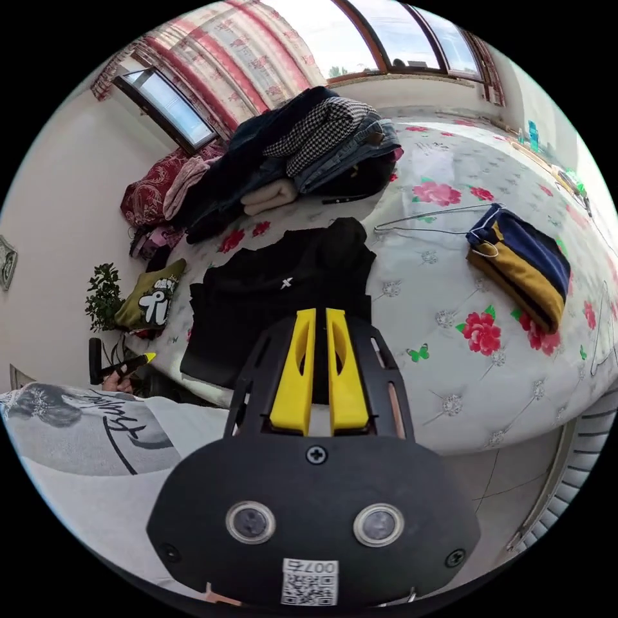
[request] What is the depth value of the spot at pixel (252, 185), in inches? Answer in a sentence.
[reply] The distance between the lens and the spot at pixel (252, 185) is 20.3 inches.
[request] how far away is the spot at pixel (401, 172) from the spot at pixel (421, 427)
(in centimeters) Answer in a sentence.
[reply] As the crow flies, the spot at pixel (421, 427) to the spot at pixel (401, 172) is 70.0 centimeters.
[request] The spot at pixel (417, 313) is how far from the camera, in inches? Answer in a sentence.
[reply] The spot at pixel (417, 313) has a depth from the camera of 11.0 inches.
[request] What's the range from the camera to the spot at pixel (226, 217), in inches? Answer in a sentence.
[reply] The spot at pixel (226, 217) is at a depth of 28.0 inches.
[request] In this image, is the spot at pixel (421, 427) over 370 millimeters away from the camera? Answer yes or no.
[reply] No
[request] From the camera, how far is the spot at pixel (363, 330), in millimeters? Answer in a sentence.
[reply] The range from the camera to the spot at pixel (363, 330) is 95 millimeters.
